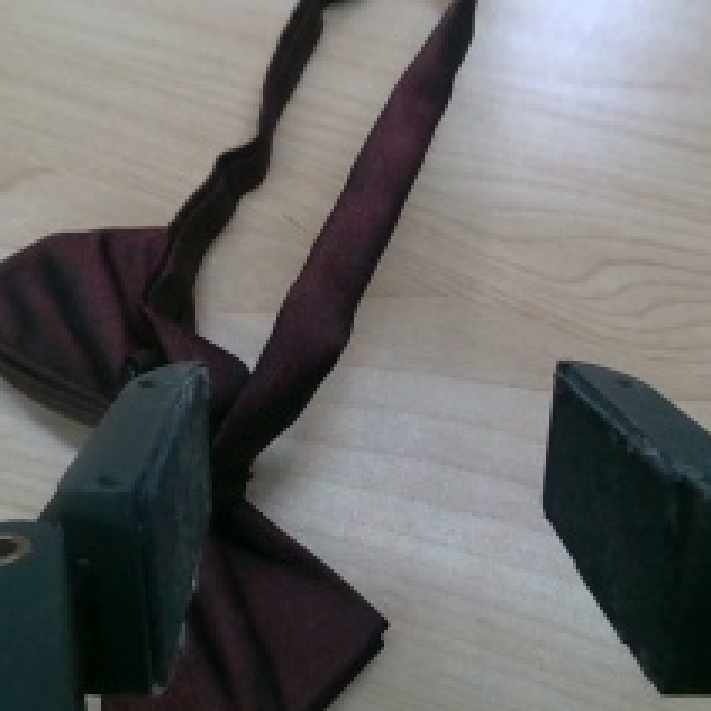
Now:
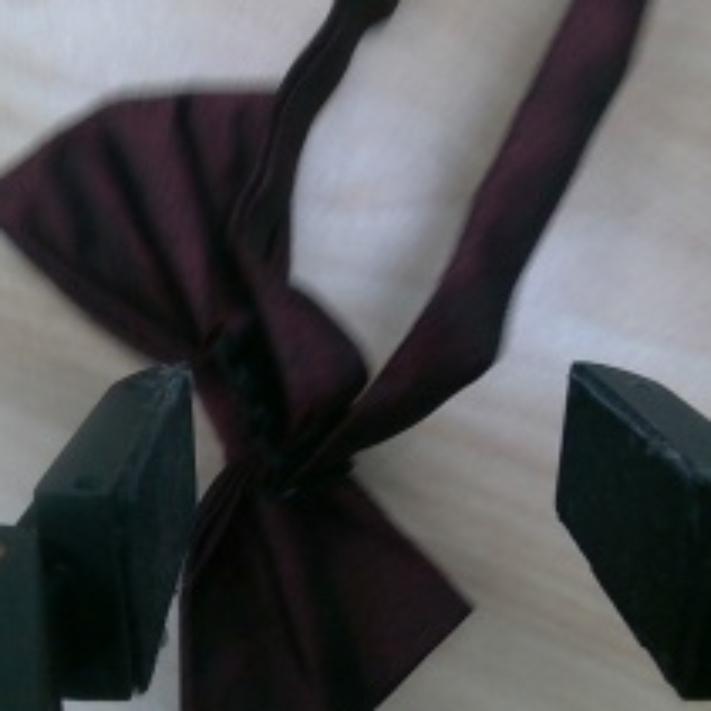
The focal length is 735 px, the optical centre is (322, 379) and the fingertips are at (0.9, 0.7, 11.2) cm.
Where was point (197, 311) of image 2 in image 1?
[114, 376]
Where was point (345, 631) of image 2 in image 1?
[263, 663]
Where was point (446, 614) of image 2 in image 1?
[363, 630]
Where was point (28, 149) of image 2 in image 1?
out of view
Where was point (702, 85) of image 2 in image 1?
[499, 208]
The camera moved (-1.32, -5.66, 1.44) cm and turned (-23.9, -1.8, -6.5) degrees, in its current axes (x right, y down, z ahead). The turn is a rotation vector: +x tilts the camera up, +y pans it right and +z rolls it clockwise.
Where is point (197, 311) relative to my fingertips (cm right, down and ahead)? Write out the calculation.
Same point in image 1: (114, 376)
Lens distortion: small
Corrected for the turn = (114, 376) rotated by (23.9, 1.8, 6.5) degrees = (140, 26)
Disparity in y = 26 - 311 = -285 px
Pixels from centre = 26 - 379 = -353 px
Depth = (focal length · move down - pixels from centre · move ahead) / disparity = (735 · (-5.66) - (-353) · 1.44) / (-285) = (-4160.1 - (-508.32)) / (-285) = -3651.78 / (-285) = 12.8 cm
Right of the camera = (x - centre x) · depth / focal length = (197 - 322) · 12.8 / 735 = -2.2 cm
Down from the camera = (y - centre y) · depth / focal length = (311 - 379) · 12.8 / 735 = -1.2 cm
Offset = (right, down, depth) - fingertips = (-2.2, -1.2, 12.8) - (0.9, 0.7, 11.2) = (-3.1, -1.9, 1.6) cm
Between the fingers? no
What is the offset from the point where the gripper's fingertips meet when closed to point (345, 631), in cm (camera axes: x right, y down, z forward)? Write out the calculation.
Same point in image 1: (263, 663)
Lens distortion: small
Corrected for the turn = (263, 663) rotated by (23.9, 1.8, 6.5) degrees = (277, 337)
Disparity in y = 337 - 631 = -294 px
Pixels from centre = 337 - 379 = -42 px
Depth = (focal length · move down - pixels from centre · move ahead) / disparity = (735 · (-5.66) - (-42) · 1.44) / (-294) = (-4160.1 - (-60.48)) / (-294) = -4099.62 / (-294) = 13.9 cm
Right of the camera = (x - centre x) · depth / focal length = (345 - 322) · 13.9 / 735 = 0.4 cm
Down from the camera = (y - centre y) · depth / focal length = (631 - 379) · 13.9 / 735 = 4.8 cm
Offset = (right, down, depth) - fingertips = (0.4, 4.8, 13.9) - (0.9, 0.7, 11.2) = (-0.5, 4.1, 2.7) cm
Between the fingers? no
